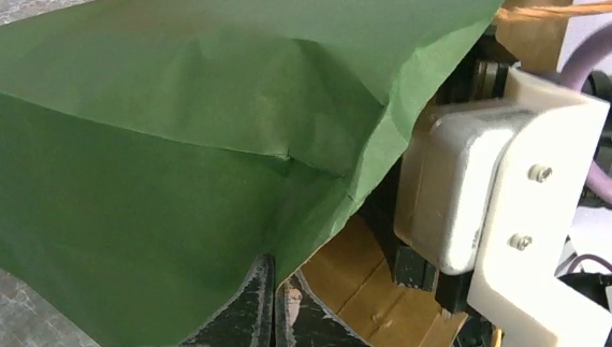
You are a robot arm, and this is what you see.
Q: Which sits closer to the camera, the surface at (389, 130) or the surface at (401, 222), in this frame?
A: The surface at (389, 130).
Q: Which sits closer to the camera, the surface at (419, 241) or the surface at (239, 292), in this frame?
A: The surface at (239, 292).
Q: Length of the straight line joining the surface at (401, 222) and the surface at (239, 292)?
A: 5.8 cm.
